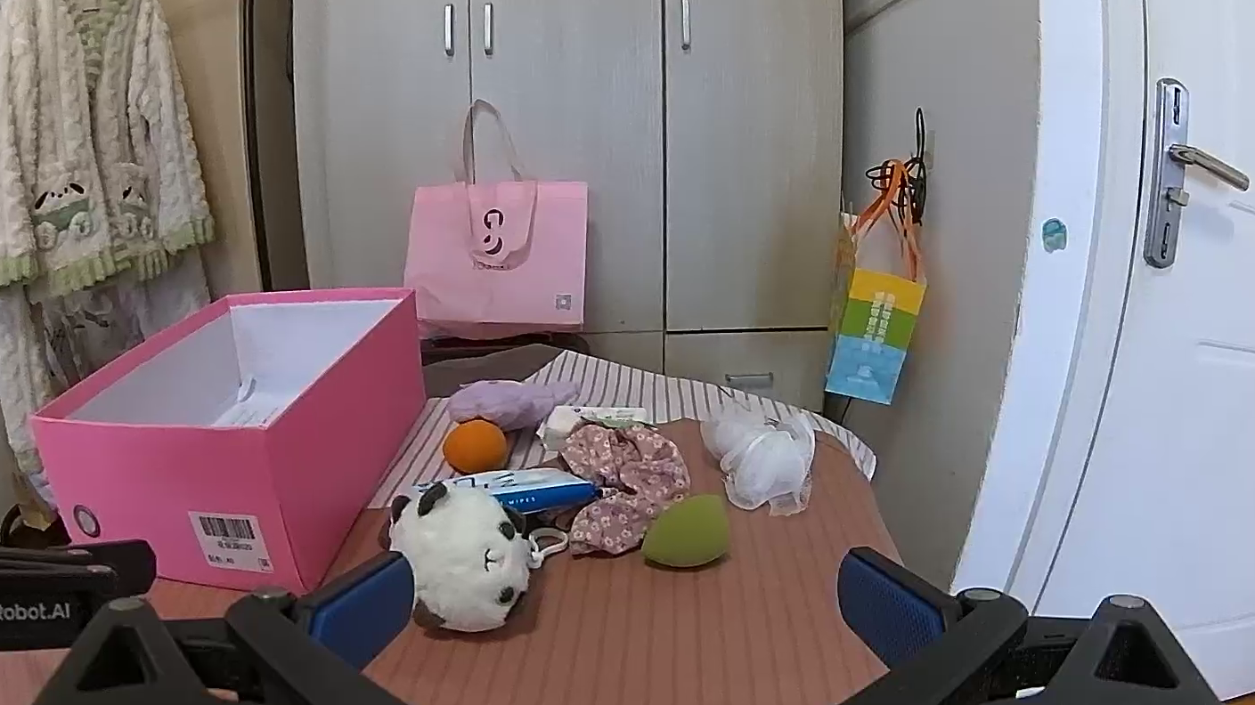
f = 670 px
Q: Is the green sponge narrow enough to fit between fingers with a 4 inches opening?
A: Yes.
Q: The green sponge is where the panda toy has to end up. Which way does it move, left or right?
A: right
